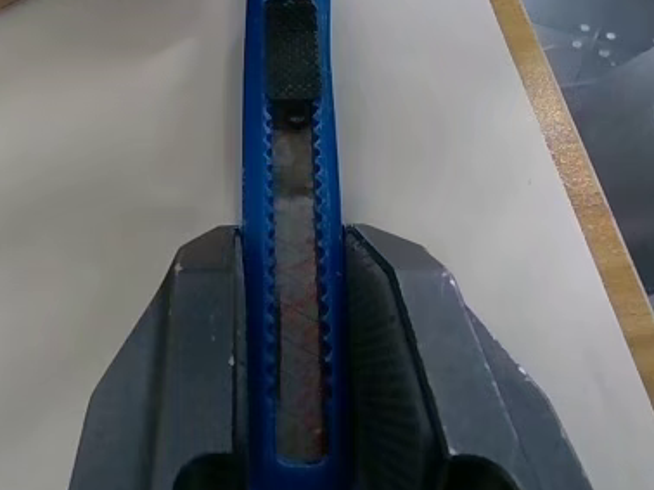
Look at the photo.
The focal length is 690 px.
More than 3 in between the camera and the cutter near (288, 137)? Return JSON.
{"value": true}
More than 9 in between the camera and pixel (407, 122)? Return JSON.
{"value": false}
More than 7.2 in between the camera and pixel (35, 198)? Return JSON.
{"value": false}
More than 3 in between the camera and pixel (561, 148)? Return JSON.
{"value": true}
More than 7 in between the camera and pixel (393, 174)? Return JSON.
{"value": false}
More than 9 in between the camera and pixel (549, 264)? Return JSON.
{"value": false}
